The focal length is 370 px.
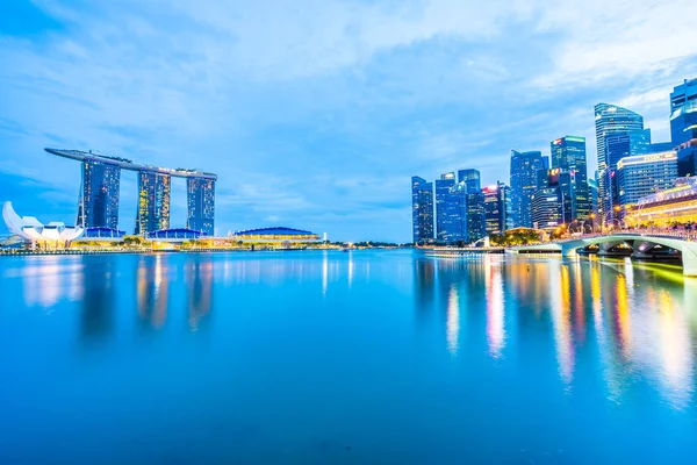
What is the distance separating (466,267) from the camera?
52.0 m

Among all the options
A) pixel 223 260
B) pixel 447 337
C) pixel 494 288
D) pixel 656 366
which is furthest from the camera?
pixel 223 260

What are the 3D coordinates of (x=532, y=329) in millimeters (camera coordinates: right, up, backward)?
(7461, -3931, -14867)

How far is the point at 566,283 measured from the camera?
31.1 m

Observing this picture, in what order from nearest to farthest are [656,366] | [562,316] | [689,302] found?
[656,366] < [562,316] < [689,302]

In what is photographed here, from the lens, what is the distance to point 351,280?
38.5 m

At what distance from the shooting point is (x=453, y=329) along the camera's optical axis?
15.2 metres

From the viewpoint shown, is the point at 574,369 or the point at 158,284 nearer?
the point at 574,369

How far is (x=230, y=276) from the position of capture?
137 ft

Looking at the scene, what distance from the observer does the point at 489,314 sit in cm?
1817

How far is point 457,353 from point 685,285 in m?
26.8

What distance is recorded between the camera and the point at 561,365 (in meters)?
10.6

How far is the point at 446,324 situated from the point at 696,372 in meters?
8.12

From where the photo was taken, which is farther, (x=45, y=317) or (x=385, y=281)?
(x=385, y=281)

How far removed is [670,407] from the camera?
7.88 meters

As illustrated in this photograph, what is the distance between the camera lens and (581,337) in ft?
44.2

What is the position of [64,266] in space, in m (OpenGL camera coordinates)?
(-44.42, -5.36, -57.38)

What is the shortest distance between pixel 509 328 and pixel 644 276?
30033 mm

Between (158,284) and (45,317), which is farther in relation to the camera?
(158,284)

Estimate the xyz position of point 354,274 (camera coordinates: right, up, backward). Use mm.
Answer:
(796, -5284, -45719)

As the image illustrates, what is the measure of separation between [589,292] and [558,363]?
59.0ft

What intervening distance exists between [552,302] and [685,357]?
33.4ft

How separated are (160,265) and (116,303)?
137ft
